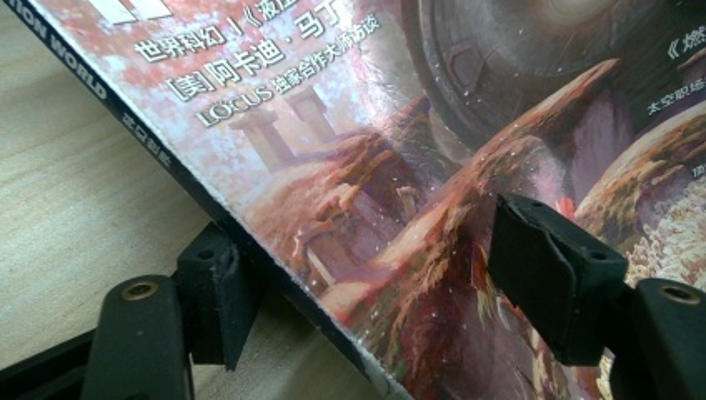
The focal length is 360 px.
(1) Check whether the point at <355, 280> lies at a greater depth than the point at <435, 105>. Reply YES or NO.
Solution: NO
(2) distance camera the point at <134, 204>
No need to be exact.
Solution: Around 0.10 m
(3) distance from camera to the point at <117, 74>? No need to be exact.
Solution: Around 0.07 m
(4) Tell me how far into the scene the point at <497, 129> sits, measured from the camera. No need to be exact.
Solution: Around 0.10 m
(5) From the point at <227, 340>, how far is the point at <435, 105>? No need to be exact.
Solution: Around 0.08 m
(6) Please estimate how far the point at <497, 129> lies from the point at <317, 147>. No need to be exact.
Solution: Around 0.06 m
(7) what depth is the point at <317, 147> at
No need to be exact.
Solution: Around 0.08 m
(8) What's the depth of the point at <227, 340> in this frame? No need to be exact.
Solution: Around 0.06 m
